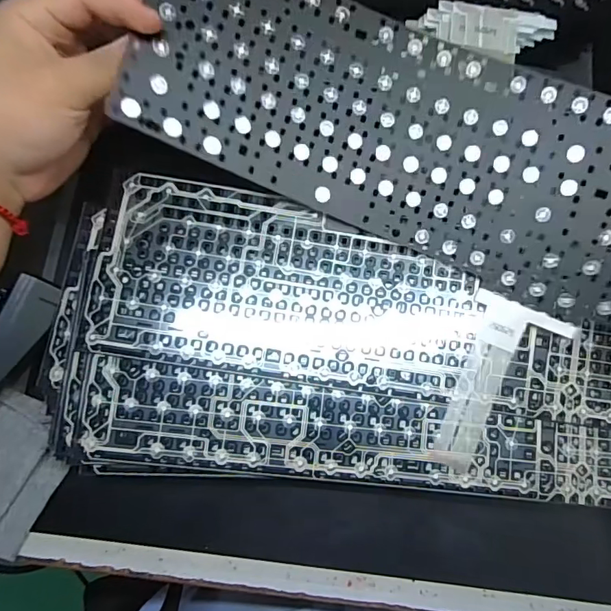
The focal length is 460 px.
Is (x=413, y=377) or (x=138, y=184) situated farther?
(x=138, y=184)

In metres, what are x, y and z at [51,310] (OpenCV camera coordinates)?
(-0.155, 0.006, 0.300)

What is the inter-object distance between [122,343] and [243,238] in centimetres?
10.0

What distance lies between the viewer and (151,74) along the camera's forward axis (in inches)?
11.46

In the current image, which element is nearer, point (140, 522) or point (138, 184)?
point (140, 522)

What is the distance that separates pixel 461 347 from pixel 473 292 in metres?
0.037

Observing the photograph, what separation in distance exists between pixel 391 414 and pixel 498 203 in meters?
0.148

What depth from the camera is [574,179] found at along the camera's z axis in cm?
27.3

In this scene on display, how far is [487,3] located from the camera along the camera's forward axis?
341mm

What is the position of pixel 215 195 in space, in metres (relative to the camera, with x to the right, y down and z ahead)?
(-0.056, -0.069, 0.314)

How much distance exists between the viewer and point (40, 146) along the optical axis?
279 millimetres

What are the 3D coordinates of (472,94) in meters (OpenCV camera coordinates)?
(0.103, -0.127, 0.290)

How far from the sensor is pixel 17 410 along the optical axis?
0.301 m

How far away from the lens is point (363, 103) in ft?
0.983

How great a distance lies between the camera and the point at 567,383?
0.279 metres

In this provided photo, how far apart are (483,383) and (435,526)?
10.3 centimetres

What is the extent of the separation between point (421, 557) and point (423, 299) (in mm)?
172

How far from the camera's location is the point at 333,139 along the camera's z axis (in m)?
0.300

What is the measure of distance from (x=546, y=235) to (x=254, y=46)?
8.25 inches

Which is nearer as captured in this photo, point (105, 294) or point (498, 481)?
point (498, 481)

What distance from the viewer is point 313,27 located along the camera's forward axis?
299mm
